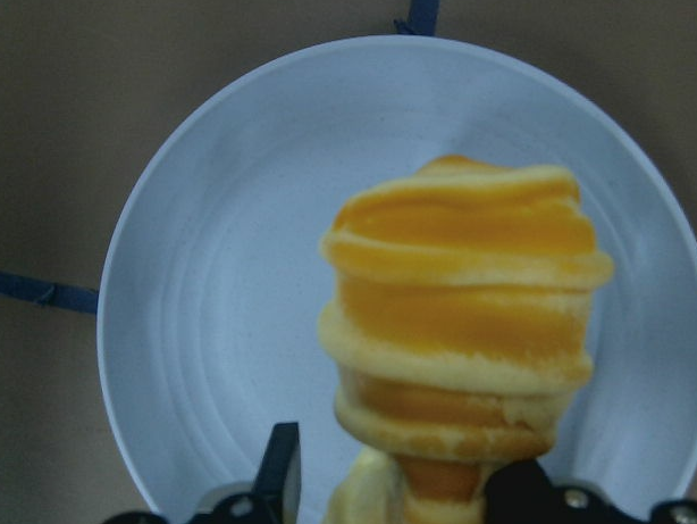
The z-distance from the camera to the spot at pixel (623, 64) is 6.8 inches.
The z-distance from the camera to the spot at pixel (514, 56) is 7.1 inches.
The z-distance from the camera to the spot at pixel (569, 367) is 5.1 inches.
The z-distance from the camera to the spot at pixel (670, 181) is 6.8 inches.
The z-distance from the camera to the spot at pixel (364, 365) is 5.4 inches.
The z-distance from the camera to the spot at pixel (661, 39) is 6.7 inches.
